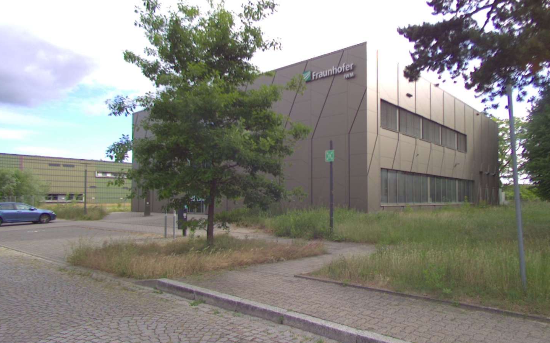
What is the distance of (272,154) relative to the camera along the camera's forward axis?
10.1 m

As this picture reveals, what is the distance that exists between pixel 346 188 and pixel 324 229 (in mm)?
8140

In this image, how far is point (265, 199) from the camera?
32.4 feet

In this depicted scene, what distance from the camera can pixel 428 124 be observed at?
27846 mm

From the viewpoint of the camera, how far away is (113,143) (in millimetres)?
9323

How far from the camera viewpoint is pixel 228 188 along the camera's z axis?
983 cm

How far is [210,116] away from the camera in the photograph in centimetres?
1003

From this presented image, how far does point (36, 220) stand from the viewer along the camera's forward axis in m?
25.7

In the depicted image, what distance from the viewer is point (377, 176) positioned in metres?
21.5

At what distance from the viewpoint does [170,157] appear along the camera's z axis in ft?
33.3

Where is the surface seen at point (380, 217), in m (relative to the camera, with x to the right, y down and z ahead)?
(5.16, 2.17, 18.34)

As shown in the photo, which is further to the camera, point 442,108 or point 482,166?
point 482,166

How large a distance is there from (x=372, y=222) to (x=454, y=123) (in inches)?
844

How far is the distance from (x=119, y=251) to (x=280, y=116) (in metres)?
5.13

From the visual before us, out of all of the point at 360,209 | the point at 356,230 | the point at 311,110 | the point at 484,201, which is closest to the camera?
the point at 356,230

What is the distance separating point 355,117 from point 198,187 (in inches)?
548

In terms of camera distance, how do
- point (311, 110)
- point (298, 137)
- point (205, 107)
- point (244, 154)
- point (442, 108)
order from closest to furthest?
point (244, 154) → point (205, 107) → point (298, 137) → point (311, 110) → point (442, 108)

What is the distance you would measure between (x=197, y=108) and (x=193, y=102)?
415 millimetres

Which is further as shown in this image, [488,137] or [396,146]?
[488,137]

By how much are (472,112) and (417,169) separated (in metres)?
14.9

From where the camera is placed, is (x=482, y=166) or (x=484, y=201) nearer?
(x=484, y=201)

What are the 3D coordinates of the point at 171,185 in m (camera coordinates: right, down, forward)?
(-2.48, 0.34, 9.31)

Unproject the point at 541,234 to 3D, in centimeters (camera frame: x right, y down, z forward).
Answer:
(789, 182, 1079)
